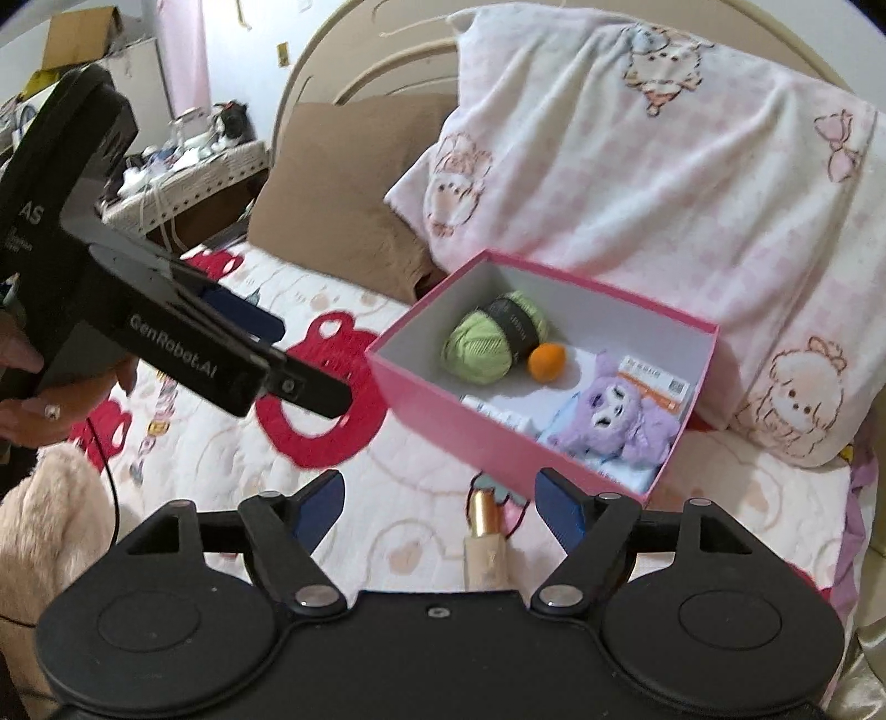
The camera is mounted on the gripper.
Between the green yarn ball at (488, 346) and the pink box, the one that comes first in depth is the pink box.
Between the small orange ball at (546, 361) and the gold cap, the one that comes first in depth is the gold cap.
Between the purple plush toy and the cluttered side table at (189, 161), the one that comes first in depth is the purple plush toy.
